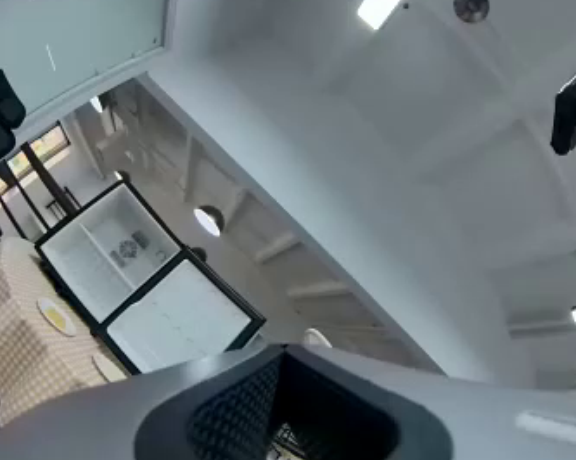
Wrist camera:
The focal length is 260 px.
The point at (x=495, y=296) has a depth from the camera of 10.4 ft.
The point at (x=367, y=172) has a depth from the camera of 9.1 ft.
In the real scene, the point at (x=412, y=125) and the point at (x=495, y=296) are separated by 9.1 ft, point to point.
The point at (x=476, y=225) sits 9.2 ft from the camera.
